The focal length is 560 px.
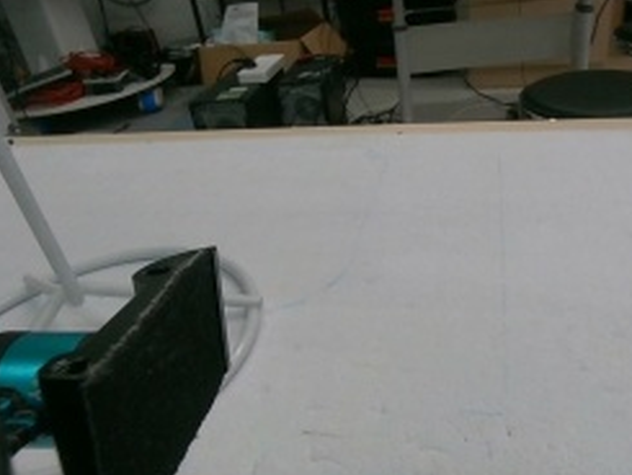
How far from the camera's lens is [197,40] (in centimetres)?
326.8

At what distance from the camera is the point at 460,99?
2499 millimetres

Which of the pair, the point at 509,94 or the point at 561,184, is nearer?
the point at 561,184

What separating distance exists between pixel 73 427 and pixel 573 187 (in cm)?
29.5

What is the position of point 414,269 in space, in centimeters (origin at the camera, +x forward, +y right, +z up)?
(25.8, 4.6, -1.5)

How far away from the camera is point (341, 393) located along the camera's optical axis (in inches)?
7.89

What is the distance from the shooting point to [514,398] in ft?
0.602

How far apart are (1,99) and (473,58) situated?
5.959 feet

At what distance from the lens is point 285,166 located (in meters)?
0.381

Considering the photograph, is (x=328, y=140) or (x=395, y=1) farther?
(x=395, y=1)

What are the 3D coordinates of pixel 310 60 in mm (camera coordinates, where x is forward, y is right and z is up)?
(2008, -11, 620)

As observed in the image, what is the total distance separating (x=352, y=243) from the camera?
28.6 centimetres

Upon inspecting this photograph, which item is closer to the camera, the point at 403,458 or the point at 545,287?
the point at 403,458

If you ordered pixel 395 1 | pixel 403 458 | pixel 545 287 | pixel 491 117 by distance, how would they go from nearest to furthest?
pixel 403 458 < pixel 545 287 < pixel 395 1 < pixel 491 117

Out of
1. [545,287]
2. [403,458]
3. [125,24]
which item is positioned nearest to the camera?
[403,458]

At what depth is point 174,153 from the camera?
0.435 meters

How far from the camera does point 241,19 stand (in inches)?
106.29

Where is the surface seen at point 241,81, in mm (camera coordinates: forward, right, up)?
(1741, -216, 467)

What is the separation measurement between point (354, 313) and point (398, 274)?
0.032m

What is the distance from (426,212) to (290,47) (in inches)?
93.88

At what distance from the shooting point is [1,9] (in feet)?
9.012

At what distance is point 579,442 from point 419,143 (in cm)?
25.6

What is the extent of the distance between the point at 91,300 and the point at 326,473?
0.154 meters
